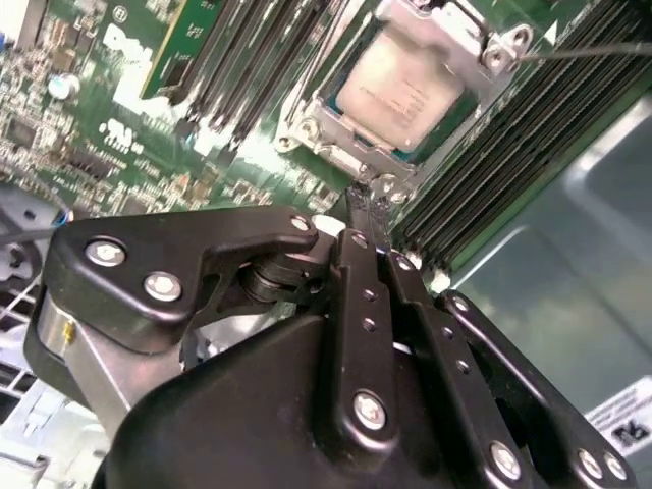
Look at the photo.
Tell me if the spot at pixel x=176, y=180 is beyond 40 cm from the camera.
no
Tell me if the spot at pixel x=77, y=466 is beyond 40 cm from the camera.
no
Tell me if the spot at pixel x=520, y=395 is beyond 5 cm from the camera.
yes
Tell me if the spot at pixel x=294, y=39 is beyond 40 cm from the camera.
no
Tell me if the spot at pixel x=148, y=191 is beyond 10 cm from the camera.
yes
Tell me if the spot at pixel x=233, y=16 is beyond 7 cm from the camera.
yes
